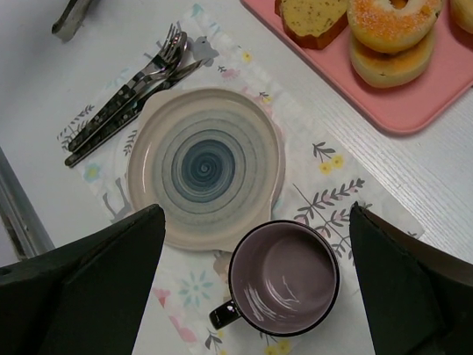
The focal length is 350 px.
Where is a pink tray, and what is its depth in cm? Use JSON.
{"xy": [460, 65], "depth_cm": 35.2}
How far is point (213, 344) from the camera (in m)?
0.353
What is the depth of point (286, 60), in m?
0.407
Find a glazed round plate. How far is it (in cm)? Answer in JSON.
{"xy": [140, 157], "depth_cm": 41.2}
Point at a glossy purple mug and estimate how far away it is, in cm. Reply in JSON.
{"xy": [284, 286], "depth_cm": 34.3}
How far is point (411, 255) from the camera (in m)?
0.094
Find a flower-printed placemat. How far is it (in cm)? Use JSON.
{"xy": [341, 198], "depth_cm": 35.5}
